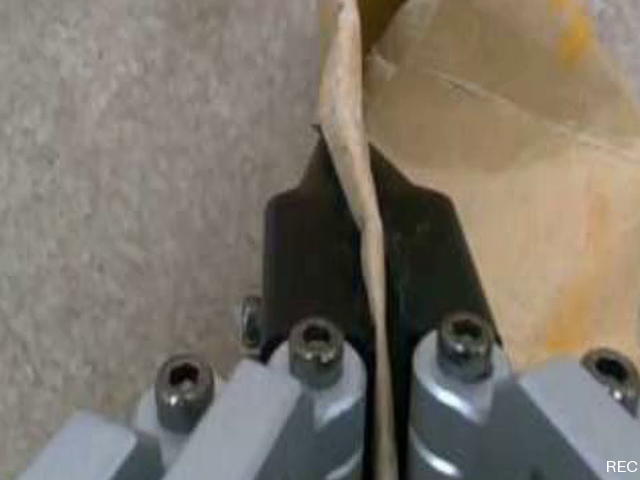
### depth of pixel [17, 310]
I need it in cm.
14.7 cm

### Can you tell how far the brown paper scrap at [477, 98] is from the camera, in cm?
15.9 cm

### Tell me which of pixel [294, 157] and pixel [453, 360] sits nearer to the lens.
Pixel [453, 360]

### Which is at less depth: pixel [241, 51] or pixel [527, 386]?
Pixel [527, 386]

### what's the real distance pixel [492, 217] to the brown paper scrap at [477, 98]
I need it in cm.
2.2 cm

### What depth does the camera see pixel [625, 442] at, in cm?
7.4 cm

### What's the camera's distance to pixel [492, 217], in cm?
15.9 cm

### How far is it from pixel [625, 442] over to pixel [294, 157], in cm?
10.1 cm

